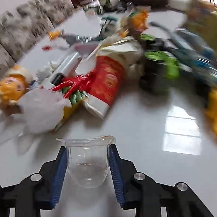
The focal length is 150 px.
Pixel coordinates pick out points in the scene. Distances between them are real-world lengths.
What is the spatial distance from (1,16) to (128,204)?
197.5 cm

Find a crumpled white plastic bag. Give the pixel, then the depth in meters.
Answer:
[42, 109], 0.147 meters

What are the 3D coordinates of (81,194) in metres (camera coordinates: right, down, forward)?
(-0.024, 0.086, 0.125)

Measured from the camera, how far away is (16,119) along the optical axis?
0.734ft

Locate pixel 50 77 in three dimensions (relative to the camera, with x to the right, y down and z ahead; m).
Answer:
(-0.079, -0.044, 0.185)

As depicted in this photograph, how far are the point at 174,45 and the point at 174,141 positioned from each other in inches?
4.64

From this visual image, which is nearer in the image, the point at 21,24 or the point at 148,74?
the point at 148,74

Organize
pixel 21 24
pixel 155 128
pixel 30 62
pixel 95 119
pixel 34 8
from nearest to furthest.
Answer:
pixel 155 128, pixel 95 119, pixel 30 62, pixel 21 24, pixel 34 8

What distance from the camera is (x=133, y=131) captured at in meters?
0.159

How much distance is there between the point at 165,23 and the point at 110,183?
40.6cm

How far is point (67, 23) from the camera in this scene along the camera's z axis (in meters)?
0.565

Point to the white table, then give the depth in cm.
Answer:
[134, 140], 15.2 cm

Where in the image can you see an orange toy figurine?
[12,88]

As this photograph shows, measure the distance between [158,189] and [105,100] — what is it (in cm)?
12.0

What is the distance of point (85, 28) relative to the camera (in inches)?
17.16

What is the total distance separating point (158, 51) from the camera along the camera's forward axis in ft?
0.532

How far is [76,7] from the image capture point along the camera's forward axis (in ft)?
6.905

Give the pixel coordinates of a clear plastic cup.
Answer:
[87, 160]

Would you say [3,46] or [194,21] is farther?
[3,46]

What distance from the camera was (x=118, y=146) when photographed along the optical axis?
0.498ft

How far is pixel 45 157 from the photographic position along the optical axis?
0.162 m
